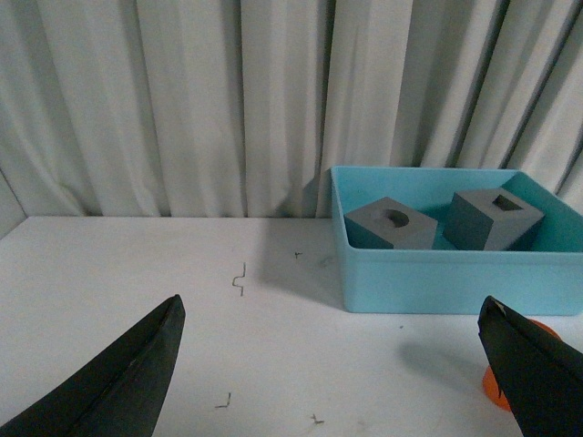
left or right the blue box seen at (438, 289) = right
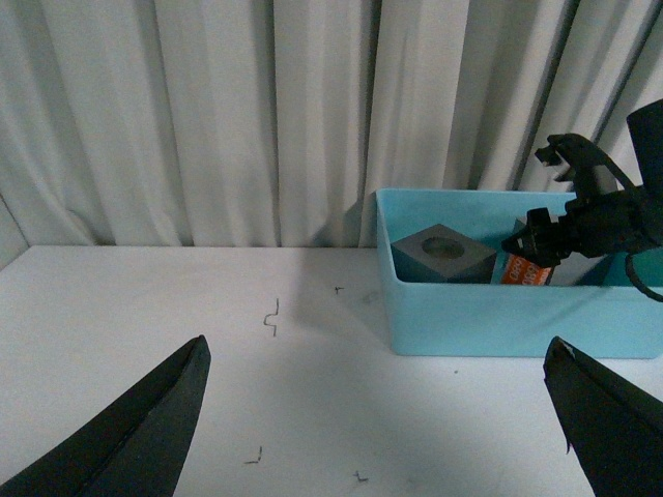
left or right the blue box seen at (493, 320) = right
